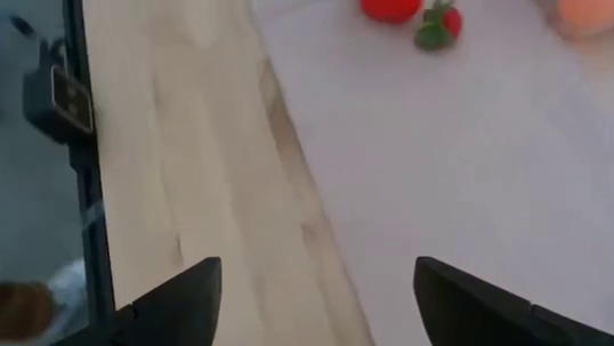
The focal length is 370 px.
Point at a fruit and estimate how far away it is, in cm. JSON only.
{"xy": [437, 33], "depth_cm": 29.7}
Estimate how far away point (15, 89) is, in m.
1.477
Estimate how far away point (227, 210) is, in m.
0.292
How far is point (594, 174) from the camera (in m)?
0.269
